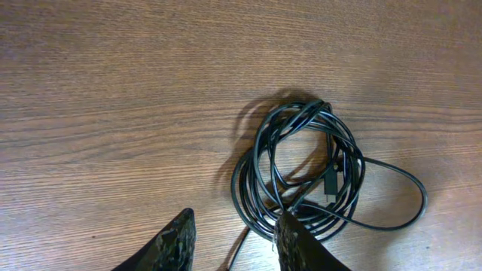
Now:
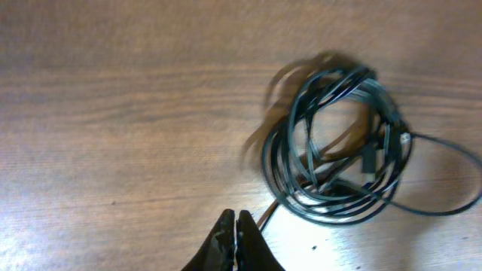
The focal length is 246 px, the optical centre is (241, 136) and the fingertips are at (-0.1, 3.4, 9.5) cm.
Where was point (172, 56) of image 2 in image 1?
[146, 99]
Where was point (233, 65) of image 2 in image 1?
[201, 104]
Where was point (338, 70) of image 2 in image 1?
[295, 105]
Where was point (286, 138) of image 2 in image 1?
[253, 167]
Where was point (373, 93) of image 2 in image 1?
[329, 122]
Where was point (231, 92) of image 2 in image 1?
[202, 128]
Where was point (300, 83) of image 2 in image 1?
[263, 117]
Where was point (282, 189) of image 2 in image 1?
[252, 214]
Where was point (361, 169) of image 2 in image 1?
[324, 191]
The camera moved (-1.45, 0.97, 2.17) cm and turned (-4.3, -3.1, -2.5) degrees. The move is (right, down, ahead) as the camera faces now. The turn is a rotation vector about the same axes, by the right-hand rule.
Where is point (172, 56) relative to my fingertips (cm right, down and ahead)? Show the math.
Same point in image 1: (146, 99)
Lens distortion: small
Corrected for the turn = (146, 99) rotated by (4.3, 3.1, 2.5) degrees = (162, 77)
Parallax in y = 77 - 56 = 21 px
Pixels from centre = 77 - 136 = -59 px
Depth = (focal length × move down - pixels from centre × move ahead) / parallax = (246 × 0.97 - (-59) × 2.17) / 21 = (238.62 - (-128.03)) / 21 = 366.65 / 21 = 17.5 cm
Right of the camera = (x - centre x) × depth / focal length = (172 - 241) × 17.5 / 246 = -4.9 cm
Down from the camera = (y - centre y) × depth / focal length = (56 - 136) × 17.5 / 246 = -5.7 cm
Offset = (right, down, depth) - fingertips = (-4.9, -5.7, 17.5) - (-0.1, 3.4, 9.5) = (-4.8, -9.1, 8.0) cm
If I closed now, would that point be between the fingertips? no
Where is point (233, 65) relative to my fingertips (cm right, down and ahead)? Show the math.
Same point in image 1: (201, 104)
Lens distortion: small
Corrected for the turn = (201, 104) rotated by (4.3, 3.1, 2.5) degrees = (216, 84)
Parallax in y = 84 - 65 = 19 px
Pixels from centre = 84 - 136 = -52 px
Depth = (focal length × move down - pixels from centre × move ahead) / parallax = (246 × 0.97 - (-52) × 2.17) / 19 = (238.62 - (-112.84)) / 19 = 351.46 / 19 = 18.5 cm
Right of the camera = (x - centre x) × depth / focal length = (233 - 241) × 18.5 / 246 = -0.6 cm
Down from the camera = (y - centre y) × depth / focal length = (65 - 136) × 18.5 / 246 = -5.3 cm
Offset = (right, down, depth) - fingertips = (-0.6, -5.3, 18.5) - (-0.1, 3.4, 9.5) = (-0.5, -8.7, 9.0) cm
If I closed now, would that point be between the fingertips? no
